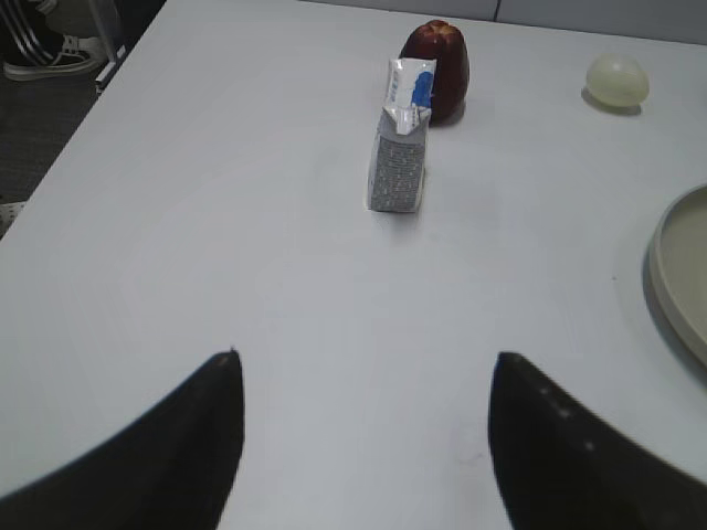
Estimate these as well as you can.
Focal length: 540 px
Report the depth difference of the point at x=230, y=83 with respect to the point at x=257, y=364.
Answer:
by 18.2 cm
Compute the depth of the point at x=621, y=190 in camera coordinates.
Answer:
Roughly 49.7 cm from the viewpoint.
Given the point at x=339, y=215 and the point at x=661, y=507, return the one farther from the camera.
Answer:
The point at x=339, y=215 is farther.
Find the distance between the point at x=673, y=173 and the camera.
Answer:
Maybe 51.8 cm.
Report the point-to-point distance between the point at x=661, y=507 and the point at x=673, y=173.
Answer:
Roughly 53.4 cm in a straight line.
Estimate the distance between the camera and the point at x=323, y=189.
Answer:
Maybe 46.5 cm.
